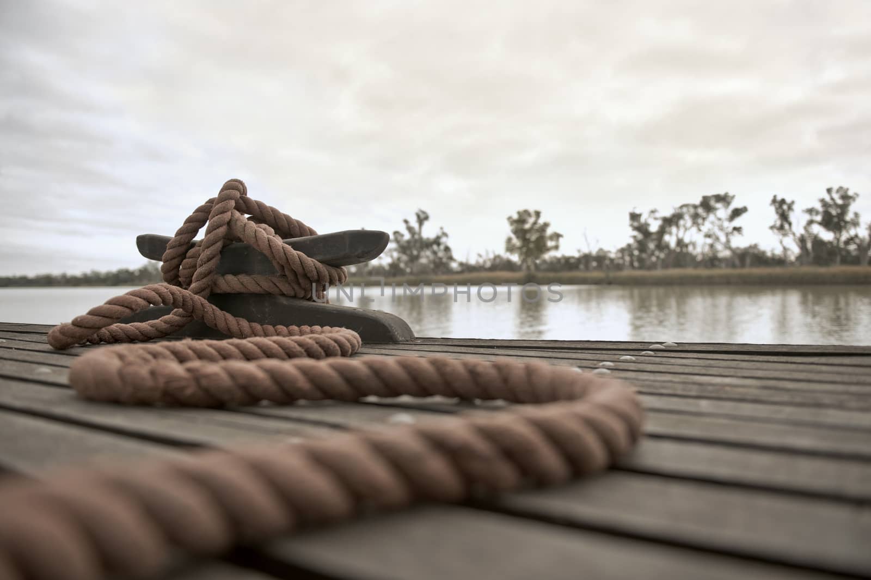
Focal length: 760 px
**Check the length of the mooring cleat at (x=288, y=306). Measure in cm.**
36.9 centimetres

